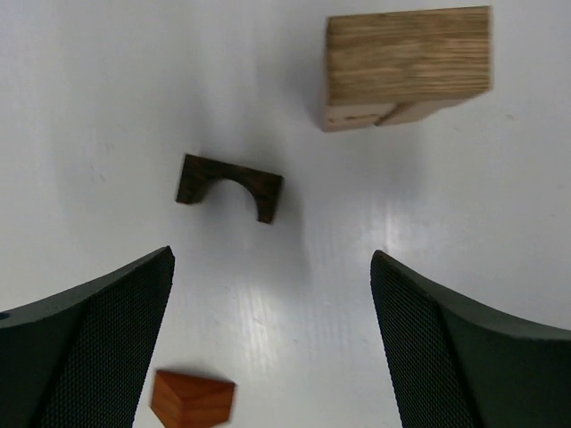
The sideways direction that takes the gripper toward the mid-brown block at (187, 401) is left.
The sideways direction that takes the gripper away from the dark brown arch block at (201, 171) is right.
